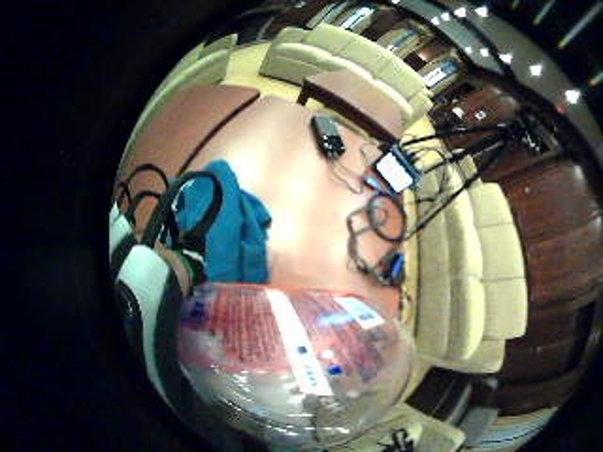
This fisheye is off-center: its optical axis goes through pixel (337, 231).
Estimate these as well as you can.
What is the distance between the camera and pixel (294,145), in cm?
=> That's 34 centimeters.
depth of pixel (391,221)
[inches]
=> Maybe 17 inches.
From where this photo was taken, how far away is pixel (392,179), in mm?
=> About 443 millimeters from the camera.
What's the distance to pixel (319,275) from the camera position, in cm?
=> 28 centimeters, roughly.
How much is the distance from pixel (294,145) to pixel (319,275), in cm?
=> ~33 centimeters
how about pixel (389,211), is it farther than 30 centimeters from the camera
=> yes
